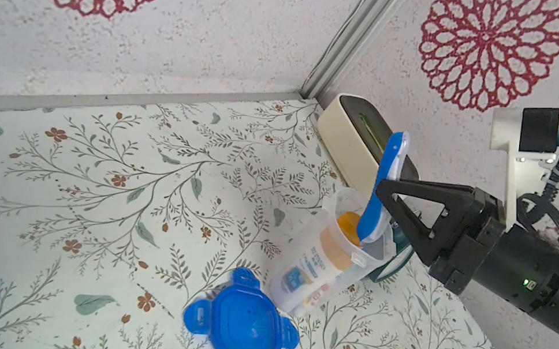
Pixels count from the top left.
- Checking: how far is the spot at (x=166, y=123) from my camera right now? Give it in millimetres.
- That's 512 millimetres.
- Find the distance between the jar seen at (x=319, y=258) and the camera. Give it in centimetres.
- 38.4 centimetres or so.
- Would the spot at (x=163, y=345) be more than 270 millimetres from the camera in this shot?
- Yep
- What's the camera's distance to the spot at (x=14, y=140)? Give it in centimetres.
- It's roughly 38.7 centimetres from the lens.
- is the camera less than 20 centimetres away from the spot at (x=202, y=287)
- Nope
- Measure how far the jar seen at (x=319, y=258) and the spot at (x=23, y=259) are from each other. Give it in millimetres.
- I'd say 257 millimetres.
